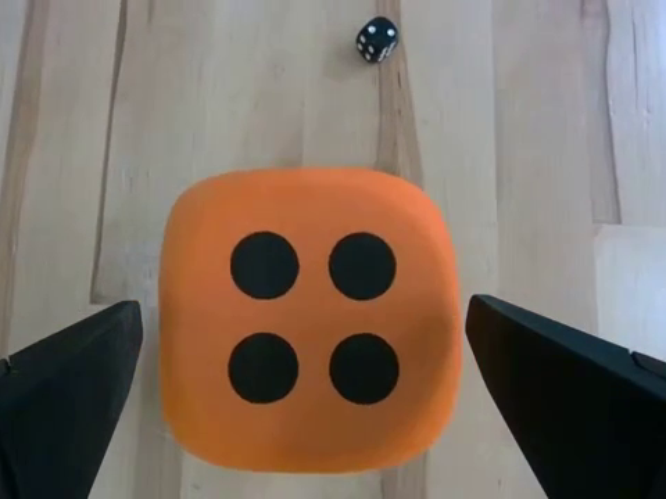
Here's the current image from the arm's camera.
(1) In terms of real-world dimensions, which object is larger, the orange-red die seen at x=310, y=293 or the small black die seen at x=378, y=35?
Solution: the orange-red die
(2) Can you tell whether the small black die seen at x=378, y=35 is farther from the camera or closer to it than the orange-red die seen at x=310, y=293?
Solution: farther
(3) The small black die seen at x=378, y=35 doesn't move. Which direction in the frame, up or down, does the orange-red die seen at x=310, y=293 have to travel to reach it?
Solution: up
